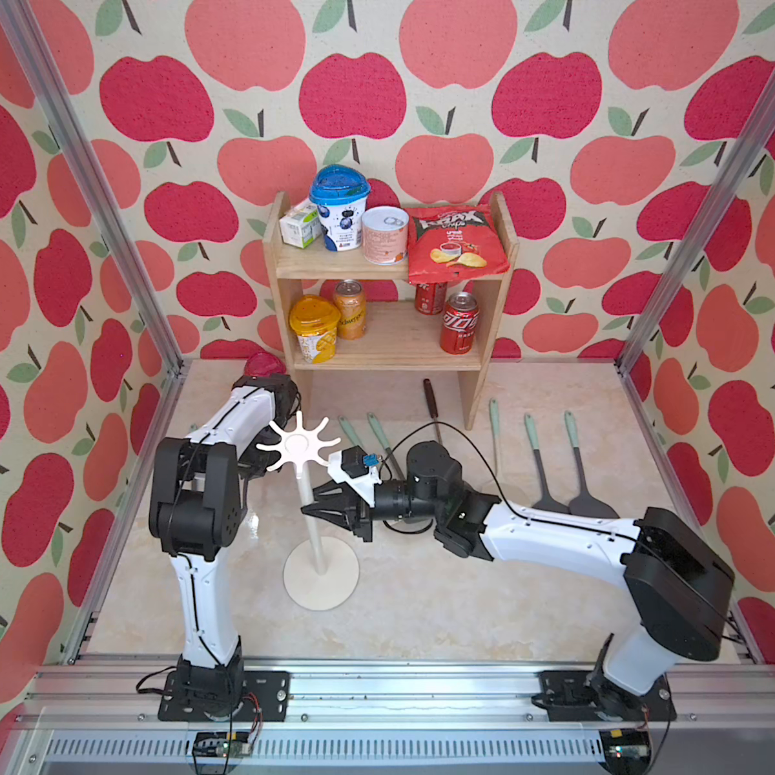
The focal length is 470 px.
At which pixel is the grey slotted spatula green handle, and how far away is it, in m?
(586, 505), 0.968 m
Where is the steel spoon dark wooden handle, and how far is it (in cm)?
(428, 387), 116.7 cm
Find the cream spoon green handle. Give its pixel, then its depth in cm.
(494, 415), 111.3 cm
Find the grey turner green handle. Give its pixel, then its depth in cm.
(546, 503), 97.2 cm
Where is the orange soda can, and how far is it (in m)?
(349, 294), 0.903 m
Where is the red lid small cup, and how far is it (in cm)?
(259, 365), 108.8 cm
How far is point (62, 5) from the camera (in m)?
0.715
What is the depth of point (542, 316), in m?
1.173
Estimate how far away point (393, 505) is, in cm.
65.3
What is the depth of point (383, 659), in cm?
79.8
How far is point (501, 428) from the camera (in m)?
1.107
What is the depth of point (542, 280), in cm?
110.4
